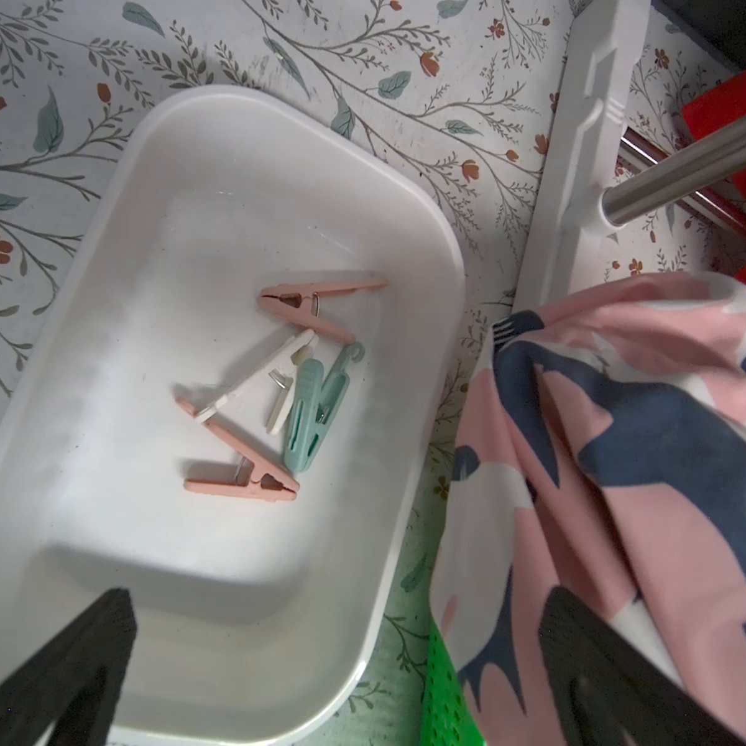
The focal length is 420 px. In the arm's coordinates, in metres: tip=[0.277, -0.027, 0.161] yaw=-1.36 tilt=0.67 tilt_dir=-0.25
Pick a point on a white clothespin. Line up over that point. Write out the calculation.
White clothespin: pixel (279, 366)
Where the gripper would land: (248, 503)
Error right in the image ≈ 0.013 m
Error up in the image ≈ 0.069 m
Image right, in the arm's axes = (cos(yaw), sin(yaw)) = (cos(-1.36), sin(-1.36)) = (0.209, -0.978)
Image up, in the arm's axes = (-sin(yaw), cos(yaw)) = (0.978, 0.209)
Move = error right × image right + error up × image up = 0.013 × (0.209, -0.978) + 0.069 × (0.978, 0.209) = (0.070, 0.002) m
New position = tip + move = (0.277, -0.027) + (0.070, 0.002) = (0.347, -0.025) m
Length of the move = √(0.070² + 0.002²) = 0.070 m
Already lined up (within 0.02 m)? 0.070 ≥ 0.02, so no
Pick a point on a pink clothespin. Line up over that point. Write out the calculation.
Pink clothespin: pixel (291, 301)
Where the gripper would land: (248, 503)
Error right in the image ≈ 0.020 m
Error up in the image ≈ 0.105 m
Image right, in the arm's axes = (cos(yaw), sin(yaw)) = (cos(-1.36), sin(-1.36)) = (0.209, -0.978)
Image up, in the arm's axes = (-sin(yaw), cos(yaw)) = (0.978, 0.209)
Move = error right × image right + error up × image up = 0.020 × (0.209, -0.978) + 0.105 × (0.978, 0.209) = (0.107, 0.002) m
New position = tip + move = (0.277, -0.027) + (0.107, 0.002) = (0.384, -0.025) m
Length of the move = √(0.107² + 0.002²) = 0.107 m
Already lined up (within 0.02 m)? 0.107 ≥ 0.02, so no
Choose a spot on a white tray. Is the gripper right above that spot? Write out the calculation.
White tray: pixel (245, 203)
Where the gripper would land: (248, 503)
Error right in the image ≈ -0.007 m
Error up in the image ≈ 0.155 m
Image right, in the arm's axes = (cos(yaw), sin(yaw)) = (cos(-1.36), sin(-1.36)) = (0.209, -0.978)
Image up, in the arm's axes = (-sin(yaw), cos(yaw)) = (0.978, 0.209)
Move = error right × image right + error up × image up = -0.007 × (0.209, -0.978) + 0.155 × (0.978, 0.209) = (0.150, 0.039) m
New position = tip + move = (0.277, -0.027) + (0.150, 0.039) = (0.427, 0.012) m
Length of the move = √(0.150² + 0.039²) = 0.155 m
Lined up (within 0.02 m)? 0.155 ≥ 0.02, so no
